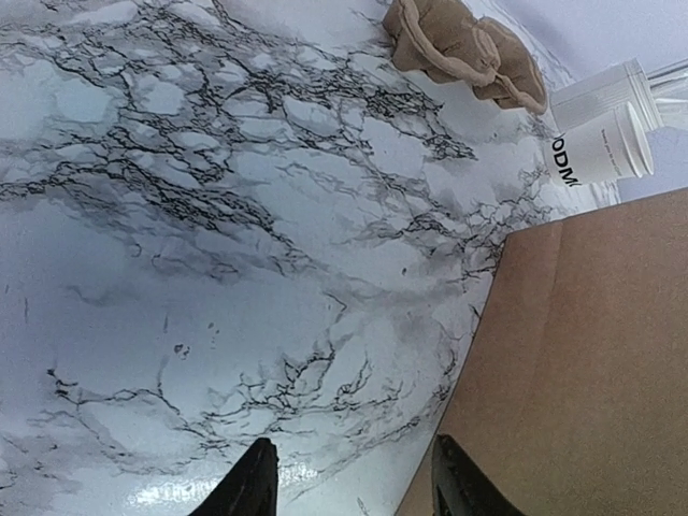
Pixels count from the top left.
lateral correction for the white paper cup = right by 27.9 cm
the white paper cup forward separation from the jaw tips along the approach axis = 28.1 cm
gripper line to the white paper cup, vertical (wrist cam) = up by 7.0 cm
